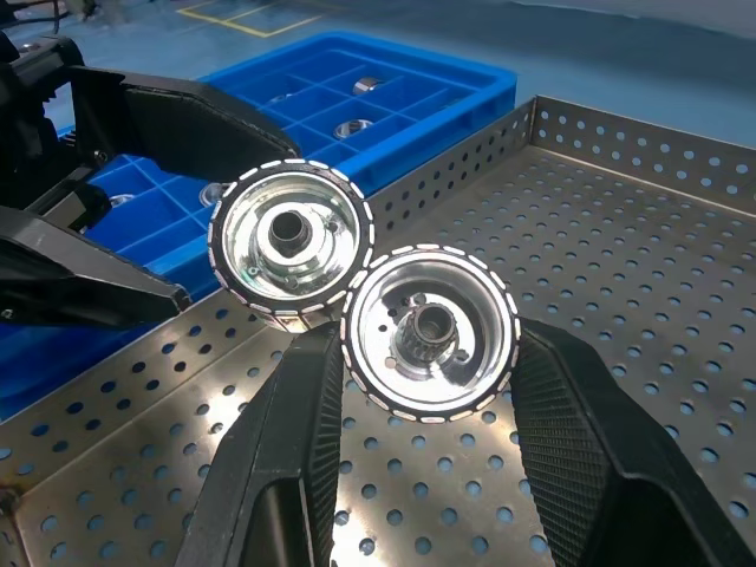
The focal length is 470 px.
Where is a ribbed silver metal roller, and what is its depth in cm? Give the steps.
Position in the image: (292, 230)
Edges: (250, 306), (331, 169)
Size in pixels = √((331 − 250)² + (306 − 169)²) = 159 px
True size ≈ 4.0 cm
Depth = focal length × true size ÷ size in pixels = 470 × 4.0 ÷ 159 = 11.8 cm
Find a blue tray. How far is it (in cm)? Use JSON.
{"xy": [434, 99], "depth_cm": 41.5}
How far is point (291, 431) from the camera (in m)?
0.066
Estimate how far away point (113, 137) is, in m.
0.155
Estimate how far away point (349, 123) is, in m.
0.432
